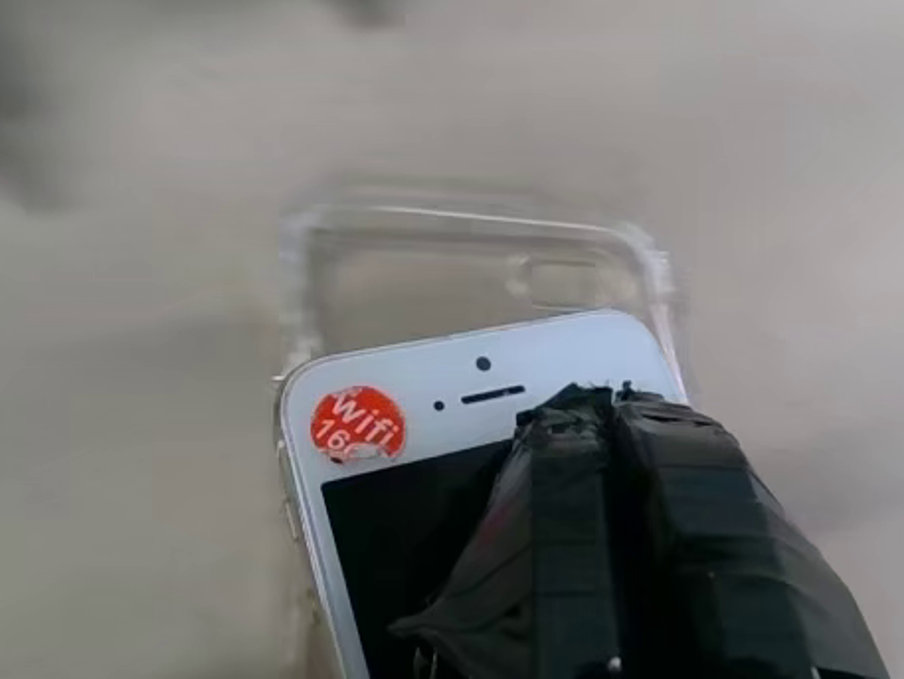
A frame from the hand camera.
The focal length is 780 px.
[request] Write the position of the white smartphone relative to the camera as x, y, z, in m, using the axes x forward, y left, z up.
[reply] 0.093, 0.015, -0.009
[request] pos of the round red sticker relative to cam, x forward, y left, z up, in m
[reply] 0.092, 0.019, -0.007
